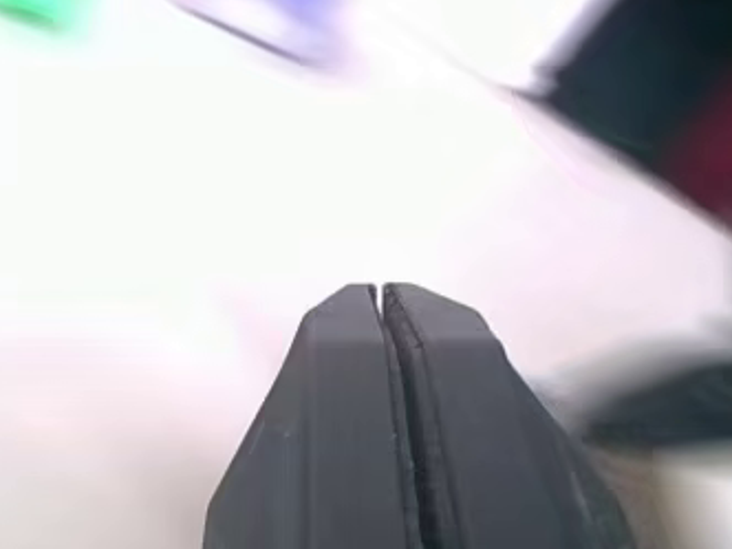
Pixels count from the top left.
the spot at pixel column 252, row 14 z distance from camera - 598 mm.
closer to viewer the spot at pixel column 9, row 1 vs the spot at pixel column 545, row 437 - The spot at pixel column 545, row 437.
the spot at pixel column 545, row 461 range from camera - 69 mm.
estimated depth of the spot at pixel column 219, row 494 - 72 mm.
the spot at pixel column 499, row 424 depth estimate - 71 mm.
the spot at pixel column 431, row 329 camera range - 80 mm.
